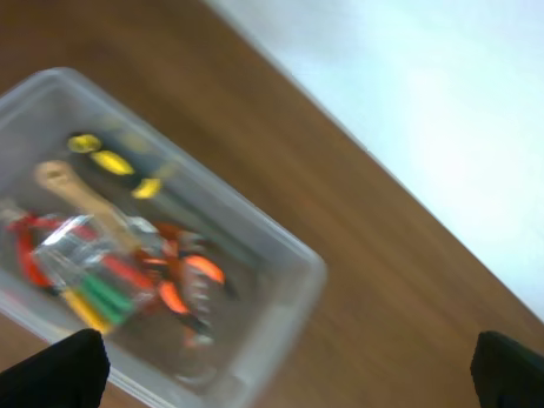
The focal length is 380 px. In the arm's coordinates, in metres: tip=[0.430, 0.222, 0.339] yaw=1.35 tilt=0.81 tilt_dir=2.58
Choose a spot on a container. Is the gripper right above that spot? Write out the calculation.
Container: pixel (199, 382)
Going straight down, the gripper lands at: (181, 338)
Gap right in the image ≈ 0.022 m
Gap up in the image ≈ -0.043 m
Image right, in the arm's axes = (cos(yaw), sin(yaw)) = (cos(1.35), sin(1.35)) = (0.219, 0.976)
Image up, in the arm's axes = (-sin(yaw), cos(yaw)) = (-0.976, 0.219)
Move = gap right × image right + gap up × image up = 0.022 × (0.219, 0.976) + (-0.043) × (-0.976, 0.219) = (0.047, 0.012) m
Target = tip + move = (0.430, 0.222) + (0.047, 0.012) = (0.477, 0.234) m
Distance to move = √(0.047² + 0.012²) = 0.049 m
Lined up (within 0.02 m)? 0.049 ≥ 0.02, so no
